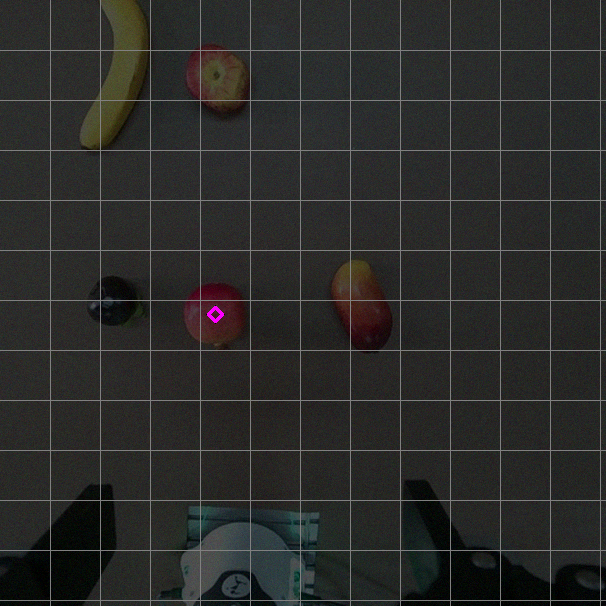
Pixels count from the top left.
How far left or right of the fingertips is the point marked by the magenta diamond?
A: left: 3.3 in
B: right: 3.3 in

A

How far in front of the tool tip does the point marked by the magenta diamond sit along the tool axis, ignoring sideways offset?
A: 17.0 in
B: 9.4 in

A

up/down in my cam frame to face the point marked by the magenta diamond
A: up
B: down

A

